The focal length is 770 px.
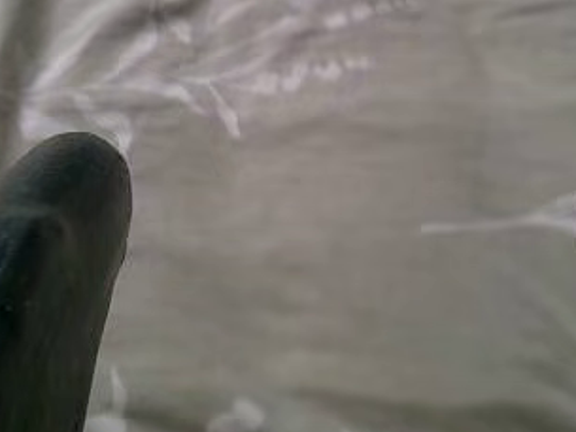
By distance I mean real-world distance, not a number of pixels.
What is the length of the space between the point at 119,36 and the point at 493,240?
0.729ft

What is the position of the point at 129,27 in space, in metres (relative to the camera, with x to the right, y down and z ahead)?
(-0.086, -0.103, 0.407)

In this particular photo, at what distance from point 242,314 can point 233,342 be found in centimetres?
1.3

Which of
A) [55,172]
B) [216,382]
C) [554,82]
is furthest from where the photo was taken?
[554,82]

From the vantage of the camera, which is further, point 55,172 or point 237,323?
point 237,323

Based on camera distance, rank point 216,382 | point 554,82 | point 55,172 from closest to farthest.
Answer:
point 55,172 < point 216,382 < point 554,82

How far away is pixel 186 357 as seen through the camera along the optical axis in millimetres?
324

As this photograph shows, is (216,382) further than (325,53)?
No

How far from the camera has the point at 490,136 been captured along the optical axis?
14.12 inches

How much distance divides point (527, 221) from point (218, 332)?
14.4cm

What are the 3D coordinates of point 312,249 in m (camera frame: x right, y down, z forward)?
(0.011, 0.015, 0.342)

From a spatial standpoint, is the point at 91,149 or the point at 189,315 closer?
the point at 91,149

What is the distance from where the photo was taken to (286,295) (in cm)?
33.3

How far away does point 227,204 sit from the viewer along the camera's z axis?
35.6cm

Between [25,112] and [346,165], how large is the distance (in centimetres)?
16.6

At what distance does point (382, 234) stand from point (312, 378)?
0.071 meters

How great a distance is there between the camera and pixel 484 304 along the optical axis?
32.1 centimetres

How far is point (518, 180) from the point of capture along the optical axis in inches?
13.62

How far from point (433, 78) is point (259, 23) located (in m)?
0.099

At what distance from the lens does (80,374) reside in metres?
0.085

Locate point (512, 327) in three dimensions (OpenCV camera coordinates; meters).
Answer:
(0.093, 0.045, 0.316)

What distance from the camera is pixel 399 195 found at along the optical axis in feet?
1.148

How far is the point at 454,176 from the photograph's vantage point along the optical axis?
351 millimetres
